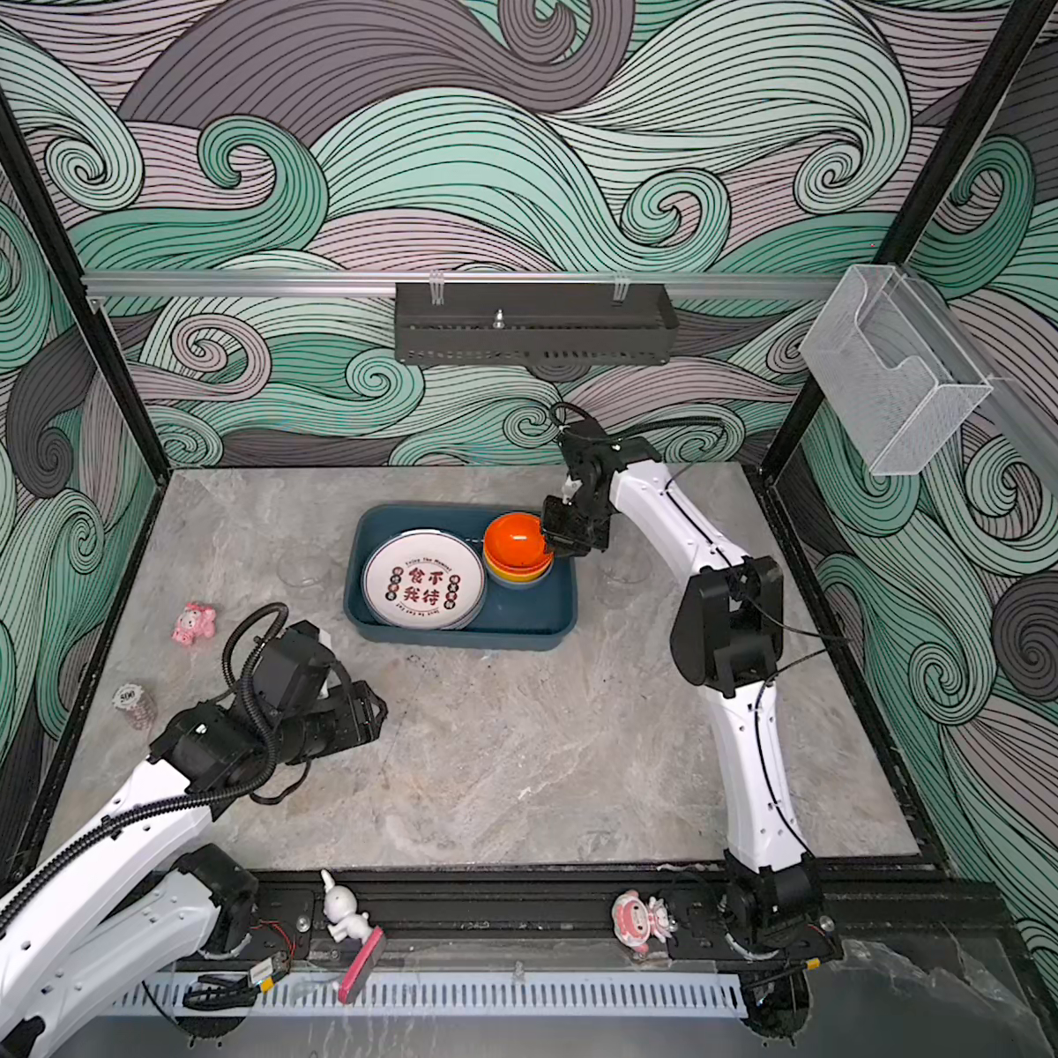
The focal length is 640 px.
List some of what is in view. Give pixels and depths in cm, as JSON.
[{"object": "yellow bowl", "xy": [509, 579], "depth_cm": 102.4}, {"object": "white plate red circle characters", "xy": [427, 579], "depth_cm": 104.4}, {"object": "blue bowl", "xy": [500, 581], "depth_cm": 102.7}, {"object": "clear drinking glass", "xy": [305, 576], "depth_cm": 104.6}, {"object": "pink pig figurine", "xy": [637, 920], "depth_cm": 72.2}, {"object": "white rabbit figurine", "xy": [345, 920], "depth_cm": 72.3}]
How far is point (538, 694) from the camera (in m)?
0.946
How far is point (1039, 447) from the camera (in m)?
0.700
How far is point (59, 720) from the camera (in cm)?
95.3
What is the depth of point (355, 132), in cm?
84.3
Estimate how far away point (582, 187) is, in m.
0.895
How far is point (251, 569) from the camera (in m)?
1.096
